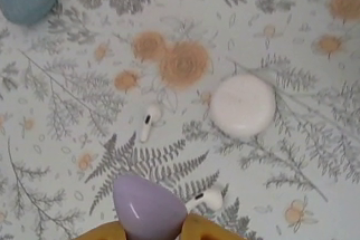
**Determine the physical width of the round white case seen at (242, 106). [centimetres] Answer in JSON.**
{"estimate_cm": 5.0}

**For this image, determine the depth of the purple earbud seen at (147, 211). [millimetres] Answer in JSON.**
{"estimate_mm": 85}

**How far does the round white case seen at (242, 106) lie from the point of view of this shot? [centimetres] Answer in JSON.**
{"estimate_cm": 33.2}

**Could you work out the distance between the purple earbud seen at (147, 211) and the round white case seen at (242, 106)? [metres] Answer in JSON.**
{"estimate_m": 0.257}

